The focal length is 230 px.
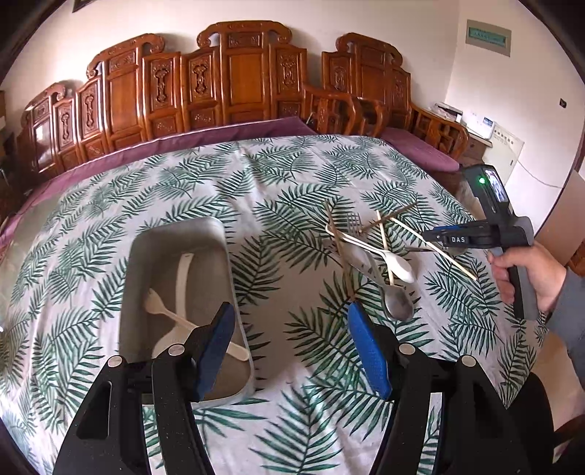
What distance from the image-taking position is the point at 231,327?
4.36 inches

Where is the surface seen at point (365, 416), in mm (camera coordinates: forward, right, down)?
(165, 71, 163)

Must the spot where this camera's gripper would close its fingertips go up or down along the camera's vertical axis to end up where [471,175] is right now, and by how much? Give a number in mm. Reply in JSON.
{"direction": "up", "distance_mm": 122}

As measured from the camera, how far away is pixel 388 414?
0.539 feet

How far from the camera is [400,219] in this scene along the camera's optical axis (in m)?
0.377

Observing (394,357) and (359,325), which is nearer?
(394,357)

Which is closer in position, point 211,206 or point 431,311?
point 431,311

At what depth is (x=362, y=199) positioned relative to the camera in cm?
40.7

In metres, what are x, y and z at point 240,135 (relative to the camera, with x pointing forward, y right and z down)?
(0.915, -0.235, -0.519)

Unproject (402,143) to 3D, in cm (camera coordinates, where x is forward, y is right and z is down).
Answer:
(96.4, 56.5, -54.3)

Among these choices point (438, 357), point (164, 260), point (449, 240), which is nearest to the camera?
point (438, 357)

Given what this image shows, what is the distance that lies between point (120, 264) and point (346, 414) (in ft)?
1.160

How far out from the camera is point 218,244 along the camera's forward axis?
289 mm

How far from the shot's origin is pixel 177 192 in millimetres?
394

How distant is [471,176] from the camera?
0.196 metres

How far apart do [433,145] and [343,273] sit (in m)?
1.389

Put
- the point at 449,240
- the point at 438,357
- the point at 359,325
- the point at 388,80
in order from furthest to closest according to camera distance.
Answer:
the point at 388,80 → the point at 449,240 → the point at 438,357 → the point at 359,325

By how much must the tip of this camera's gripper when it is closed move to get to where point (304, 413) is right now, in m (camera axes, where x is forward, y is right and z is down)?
(0.038, 0.012, 0.119)

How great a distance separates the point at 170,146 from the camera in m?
0.842

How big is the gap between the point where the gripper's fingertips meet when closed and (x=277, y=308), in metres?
0.122

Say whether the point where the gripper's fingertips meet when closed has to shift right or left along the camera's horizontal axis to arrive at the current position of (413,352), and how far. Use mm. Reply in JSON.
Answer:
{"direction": "right", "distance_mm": 49}

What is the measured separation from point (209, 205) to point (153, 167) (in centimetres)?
27.5

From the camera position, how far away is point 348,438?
0.491 ft

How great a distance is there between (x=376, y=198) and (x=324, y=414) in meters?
0.379

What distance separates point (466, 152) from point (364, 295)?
1541mm

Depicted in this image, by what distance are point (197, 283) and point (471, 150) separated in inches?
69.16

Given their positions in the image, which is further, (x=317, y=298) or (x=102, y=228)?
(x=102, y=228)
